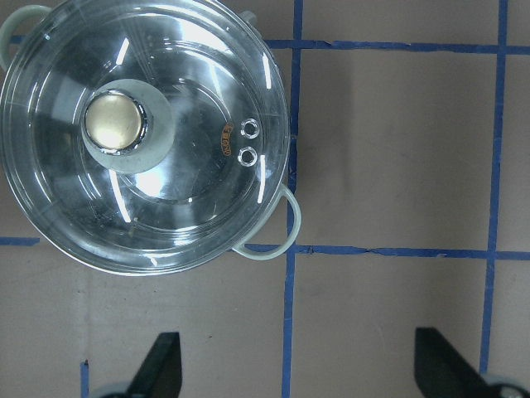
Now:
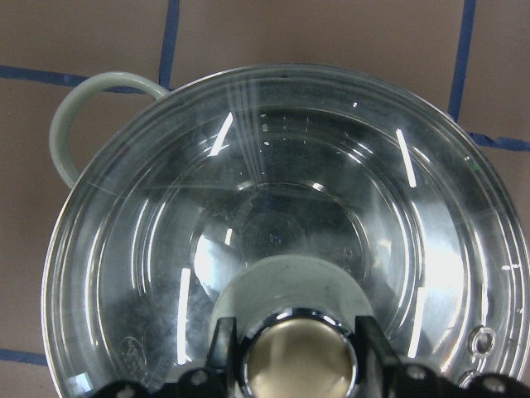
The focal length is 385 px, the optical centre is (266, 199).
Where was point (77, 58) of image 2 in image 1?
[28, 23]
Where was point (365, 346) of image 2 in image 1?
on the gripper
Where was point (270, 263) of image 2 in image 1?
[110, 86]
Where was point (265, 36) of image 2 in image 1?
out of view
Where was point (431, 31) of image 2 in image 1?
out of view
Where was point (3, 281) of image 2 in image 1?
out of view
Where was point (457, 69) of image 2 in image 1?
out of view
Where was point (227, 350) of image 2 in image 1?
on the gripper
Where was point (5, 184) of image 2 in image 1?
out of view
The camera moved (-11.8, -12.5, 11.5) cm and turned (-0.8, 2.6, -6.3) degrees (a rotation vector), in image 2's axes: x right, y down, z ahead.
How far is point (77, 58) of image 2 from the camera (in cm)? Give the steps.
In image 1: (28, 23)
Lens distortion: small
With the camera's turn undone = (28, 23) rotated by (0.8, -2.6, 6.3) degrees = (23, -16)
Parallax in y = -16 - 58 = -74 px
Pixels from centre = -16 - 199 = -215 px
Depth = (focal length * move down - pixels from centre * move ahead) / parallax = (385 * (-12.5) - (-215) * 11.5) / (-74) = (-4812.5 - (-2472.5)) / (-74) = -2340 / (-74) = 31.6 cm
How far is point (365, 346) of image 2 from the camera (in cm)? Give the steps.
In image 1: it moves with the camera, so can't triangulate
Estimated depth: about 13.7 cm
